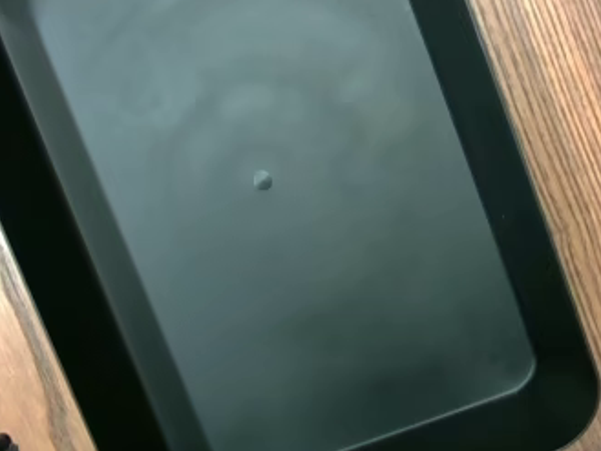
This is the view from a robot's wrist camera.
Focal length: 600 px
Check whether the distance from the camera to the surface at x=406, y=115 is below 20 centimeters. (yes/no) -> no
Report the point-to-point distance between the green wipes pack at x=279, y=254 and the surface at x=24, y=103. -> I can't find the green wipes pack in this picture.
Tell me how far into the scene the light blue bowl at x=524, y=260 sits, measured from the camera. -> No light blue bowl in view, so I can't say.
Where in the image can you see the black tray? -> x=260, y=201
